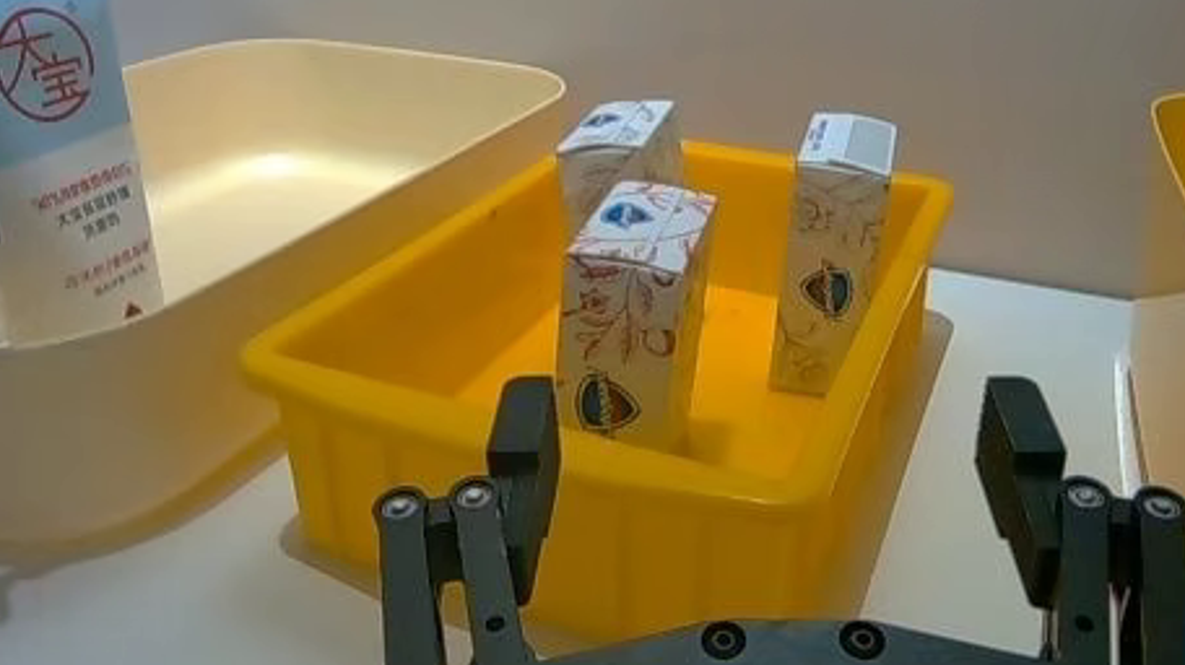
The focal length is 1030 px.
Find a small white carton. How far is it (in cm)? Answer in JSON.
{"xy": [845, 159], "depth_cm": 37.1}
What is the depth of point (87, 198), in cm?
35.7
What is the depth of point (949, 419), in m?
0.40
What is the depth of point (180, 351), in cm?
31.9
